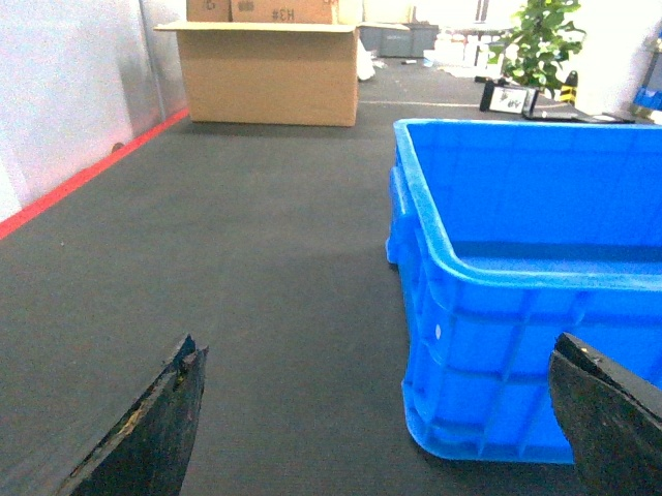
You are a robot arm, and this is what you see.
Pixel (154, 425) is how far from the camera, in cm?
7.6

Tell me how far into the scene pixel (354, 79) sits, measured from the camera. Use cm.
106.8

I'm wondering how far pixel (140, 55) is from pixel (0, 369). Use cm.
93.0

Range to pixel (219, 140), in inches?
39.7

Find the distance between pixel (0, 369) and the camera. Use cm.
37.7

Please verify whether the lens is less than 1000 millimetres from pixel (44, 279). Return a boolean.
True

